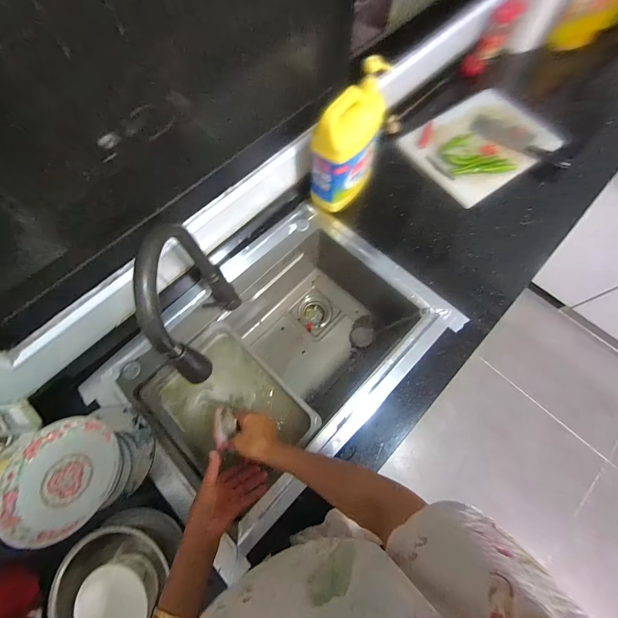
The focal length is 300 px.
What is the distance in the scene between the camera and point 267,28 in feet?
2.406

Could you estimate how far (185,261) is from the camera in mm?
683

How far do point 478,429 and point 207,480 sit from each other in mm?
1397

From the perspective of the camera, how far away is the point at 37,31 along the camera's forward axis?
1.576ft

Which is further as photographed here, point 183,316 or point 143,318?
point 183,316

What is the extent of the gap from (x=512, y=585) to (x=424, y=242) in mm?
709

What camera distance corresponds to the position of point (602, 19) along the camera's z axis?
0.949 metres

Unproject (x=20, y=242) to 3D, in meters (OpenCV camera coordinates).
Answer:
(-0.528, -0.122, 0.547)

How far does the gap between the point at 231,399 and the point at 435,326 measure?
509 mm

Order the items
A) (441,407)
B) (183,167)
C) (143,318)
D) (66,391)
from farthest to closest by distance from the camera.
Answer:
(441,407) > (183,167) > (66,391) > (143,318)

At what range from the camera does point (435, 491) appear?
1363mm

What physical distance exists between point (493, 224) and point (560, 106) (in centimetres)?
93.5

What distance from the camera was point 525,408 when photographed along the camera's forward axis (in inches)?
55.95

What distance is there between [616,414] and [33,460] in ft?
7.327

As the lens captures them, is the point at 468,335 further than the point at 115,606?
Yes

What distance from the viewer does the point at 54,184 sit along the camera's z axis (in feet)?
1.933

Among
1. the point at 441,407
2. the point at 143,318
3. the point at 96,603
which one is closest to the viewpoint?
the point at 143,318

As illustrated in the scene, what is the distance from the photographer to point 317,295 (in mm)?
969

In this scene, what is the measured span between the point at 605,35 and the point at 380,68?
3.386ft

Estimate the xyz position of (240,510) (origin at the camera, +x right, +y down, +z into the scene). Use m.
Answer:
(-0.121, 0.357, 0.530)

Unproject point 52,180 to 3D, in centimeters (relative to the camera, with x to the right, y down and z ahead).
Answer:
(-50.3, -25.1, 58.5)

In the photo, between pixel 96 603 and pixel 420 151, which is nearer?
pixel 96 603

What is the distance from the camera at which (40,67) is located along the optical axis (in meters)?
0.503
